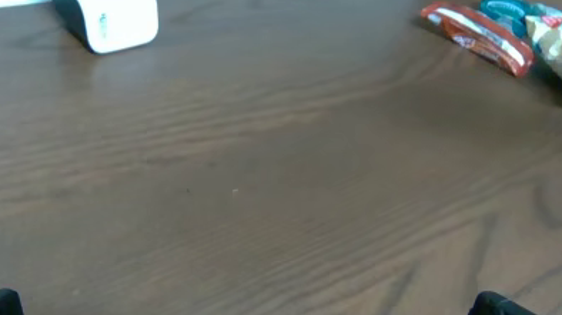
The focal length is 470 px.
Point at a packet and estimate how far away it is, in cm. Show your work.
Location: (481, 36)
Endpoints: (428, 6), (532, 64)
Span in the image = √((532 − 428)² + (64 − 6)²) = 119 px
Real span ≈ 16.0 cm
Distance from the camera = focal length × real span / span in the image = 470 × 16.0 / 119 = 63.2 cm
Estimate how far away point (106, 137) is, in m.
0.409
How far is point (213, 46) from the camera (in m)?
0.568
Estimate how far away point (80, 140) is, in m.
0.400
